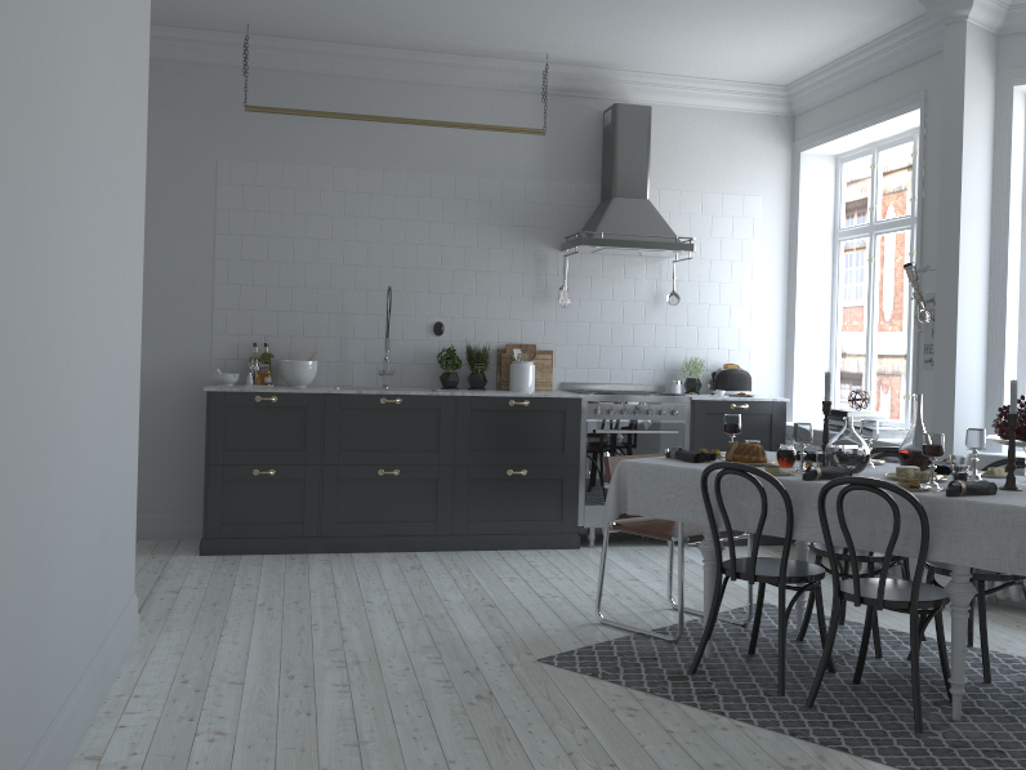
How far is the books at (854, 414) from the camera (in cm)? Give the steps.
Opposite edges: (830, 414), (885, 417)
True size ≈ 37.7 cm
Size in the image = √((885 − 830)² + (417 − 414)²) = 55 px
Focal length ≈ 1140 px
Distance from the camera = focal length × true size ÷ size in the image = 1140 × 37.7 ÷ 55 = 781.4 cm
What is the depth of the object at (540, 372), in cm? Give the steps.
Opposite edges: (496, 368), (552, 368)
True size ≈ 39.9 cm
Size in the image = 552 − 496 = 56 px
Distance from the camera = focal length × true size ÷ size in the image = 1140 × 39.9 ÷ 56 = 812.2 cm
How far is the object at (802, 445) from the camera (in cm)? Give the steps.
Opposite edges: (802, 422), (802, 469)
True size ≈ 20.0 cm
Size in the image = 469 − 422 = 47 px
Distance from the camera = focal length × true size ÷ size in the image = 1140 × 20.0 ÷ 47 = 485.1 cm
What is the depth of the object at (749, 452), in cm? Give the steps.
Opposite edges: (726, 454), (766, 456)
True size ≈ 18.5 cm
Size in the image = √((766 − 726)² + (456 − 454)²) = 40 px
Distance from the camera = focal length × true size ÷ size in the image = 1140 × 18.5 ÷ 40 = 527.2 cm
